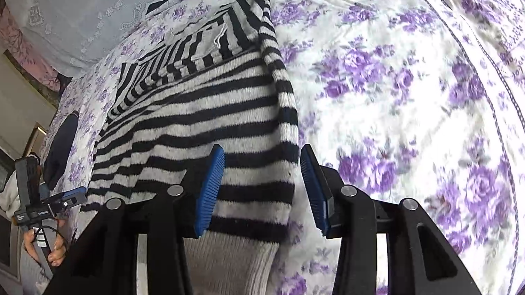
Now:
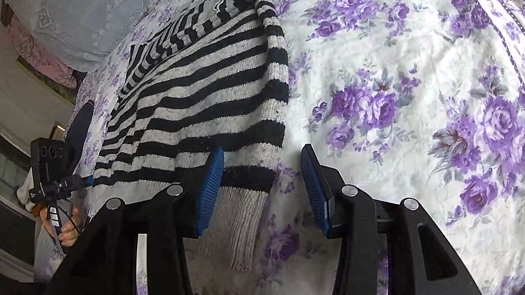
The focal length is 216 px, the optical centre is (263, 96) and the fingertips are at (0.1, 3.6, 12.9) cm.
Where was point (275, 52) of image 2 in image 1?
[286, 111]
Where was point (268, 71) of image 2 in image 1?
[279, 131]
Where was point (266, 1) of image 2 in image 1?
[273, 48]
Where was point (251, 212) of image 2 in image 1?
[264, 260]
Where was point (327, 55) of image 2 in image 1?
[335, 118]
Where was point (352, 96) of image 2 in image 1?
[358, 163]
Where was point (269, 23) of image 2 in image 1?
[279, 77]
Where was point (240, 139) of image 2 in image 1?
[250, 191]
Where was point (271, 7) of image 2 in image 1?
[278, 55]
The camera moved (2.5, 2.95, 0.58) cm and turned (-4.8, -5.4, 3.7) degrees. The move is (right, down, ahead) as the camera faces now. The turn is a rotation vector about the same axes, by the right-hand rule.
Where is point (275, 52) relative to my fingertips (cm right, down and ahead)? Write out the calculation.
Match in image 1: (286, 111)
Lens distortion: small
Corrected for the turn = (286, 111) rotated by (4.8, 5.4, -3.7) degrees = (307, 91)
Shift in y = 91 − 52 = 39 px
Pixels from centre = 91 − 96 = -5 px
Depth = (focal length × move down − pixels from centre × move ahead) / shift = (216 × 2.95 − (-5) × 0.58) / 39 = (637.2 − (-2.9)) / 39 = 640.1 / 39 = 16.4 cm
Right of the camera = (x − centre x) × depth / focal length = (275 − 263) × 16.4 / 216 = 0.9 cm
Down from the camera = (y − centre y) × depth / focal length = (52 − 96) × 16.4 / 216 = -3.3 cm
Offset = (right, down, depth) − fingertips = (0.9, -3.3, 16.4) − (0.1, 3.6, 12.9) = (0.8, -6.9, 3.5) cm
Is that point where the fingertips would close? no
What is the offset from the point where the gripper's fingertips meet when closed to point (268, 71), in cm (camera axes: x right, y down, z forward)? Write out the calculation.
Match in image 1: (279, 131)
Lens distortion: small
Corrected for the turn = (279, 131) rotated by (4.8, 5.4, -3.7) degrees = (301, 111)
Shift in y = 111 − 71 = 40 px
Pixels from centre = 111 − 96 = 15 px
Depth = (focal length × move down − pixels from centre × move ahead) / shift = (216 × 2.95 − 15 × 0.58) / 40 = (637.2 − 8.7) / 40 = 628.5 / 40 = 15.7 cm
Right of the camera = (x − centre x) × depth / focal length = (268 − 263) × 15.7 / 216 = 0.4 cm
Down from the camera = (y − centre y) × depth / focal length = (71 − 96) × 15.7 / 216 = -1.8 cm
Offset = (right, down, depth) − fingertips = (0.4, -1.8, 15.7) − (0.1, 3.6, 12.9) = (0.3, -5.4, 2.8) cm
Is that point where the fingertips would close? no
